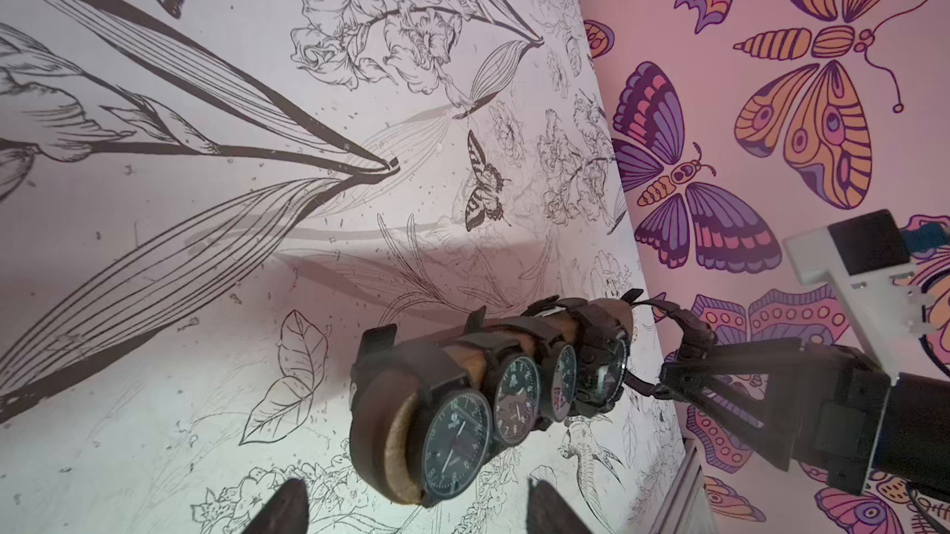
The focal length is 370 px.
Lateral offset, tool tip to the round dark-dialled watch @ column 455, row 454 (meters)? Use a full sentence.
Measured left/right from the fingertips, the round dark-dialled watch @ column 455, row 454 sits 0.014 metres to the right.
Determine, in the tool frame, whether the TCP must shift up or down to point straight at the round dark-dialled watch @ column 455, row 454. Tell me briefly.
Go down.
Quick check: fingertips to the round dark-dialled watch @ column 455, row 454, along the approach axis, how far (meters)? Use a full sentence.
Counting only the direction the gripper points, the round dark-dialled watch @ column 455, row 454 is ahead of the jaw tips by 0.042 metres.
